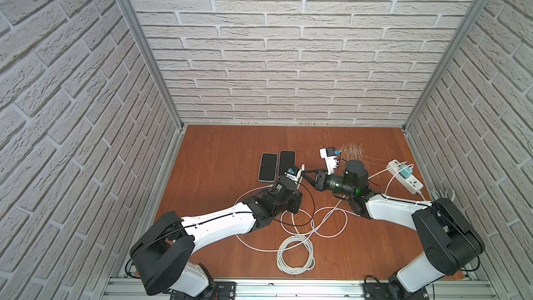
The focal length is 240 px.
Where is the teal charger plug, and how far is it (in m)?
(405, 173), 0.975 m
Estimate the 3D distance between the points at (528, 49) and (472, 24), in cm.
25.6
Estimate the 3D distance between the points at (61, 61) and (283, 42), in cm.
67.7
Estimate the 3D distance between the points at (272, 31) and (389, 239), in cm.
88.3
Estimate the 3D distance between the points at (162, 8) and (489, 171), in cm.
122.8
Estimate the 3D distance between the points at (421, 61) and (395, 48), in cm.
13.9
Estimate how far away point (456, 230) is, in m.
0.495
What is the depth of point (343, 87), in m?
1.093
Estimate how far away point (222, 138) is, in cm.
118.0
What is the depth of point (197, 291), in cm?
62.0
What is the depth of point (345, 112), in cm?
121.3
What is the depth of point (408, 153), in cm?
113.4
